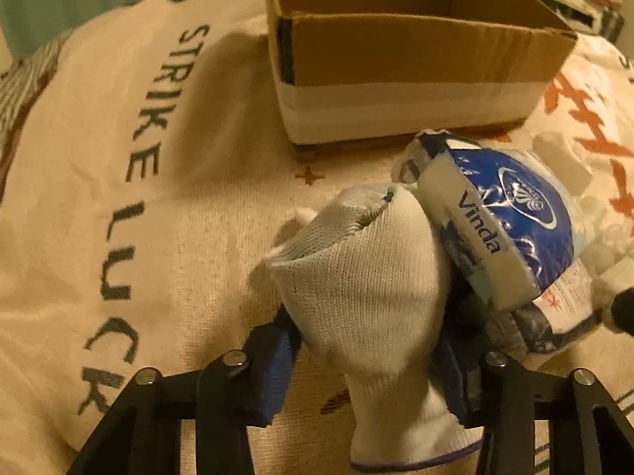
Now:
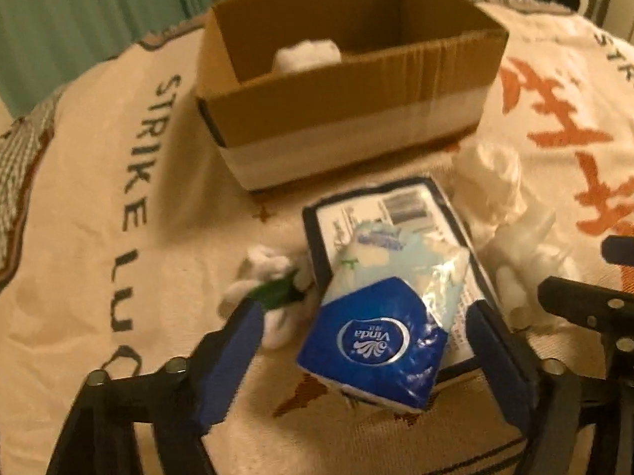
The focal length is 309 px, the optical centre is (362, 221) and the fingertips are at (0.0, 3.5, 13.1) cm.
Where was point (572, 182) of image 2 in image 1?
[607, 187]
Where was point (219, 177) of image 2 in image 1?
[255, 130]
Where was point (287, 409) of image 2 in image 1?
[339, 405]
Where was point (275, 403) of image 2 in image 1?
[323, 397]
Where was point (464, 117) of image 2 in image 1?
[523, 108]
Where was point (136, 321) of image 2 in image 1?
[135, 289]
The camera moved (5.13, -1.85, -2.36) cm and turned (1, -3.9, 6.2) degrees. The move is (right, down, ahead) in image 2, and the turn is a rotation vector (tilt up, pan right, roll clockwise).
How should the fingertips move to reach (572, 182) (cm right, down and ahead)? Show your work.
Match in image 1: (607, 187)
Lens distortion: too large to triangulate
Depth by eye ≈ 22.7 cm
Right of the camera ≈ 18.6 cm
Down from the camera ≈ -3.5 cm
Offset = (right, down, depth) - fingertips = (18.6, -3.5, 22.7) - (0.0, 3.5, 13.1) = (18.6, -7.0, 9.6) cm
If I closed now, would that point be between the fingertips? no
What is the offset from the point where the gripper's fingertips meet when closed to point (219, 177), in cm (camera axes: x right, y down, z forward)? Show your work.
Match in image 1: (255, 130)
Lens distortion: too large to triangulate
Depth by eye ≈ 25.0 cm
Right of the camera ≈ -12.6 cm
Down from the camera ≈ -3.9 cm
Offset = (right, down, depth) - fingertips = (-12.6, -3.9, 25.0) - (0.0, 3.5, 13.1) = (-12.6, -7.4, 11.9) cm
If I closed now, would that point be between the fingertips? no
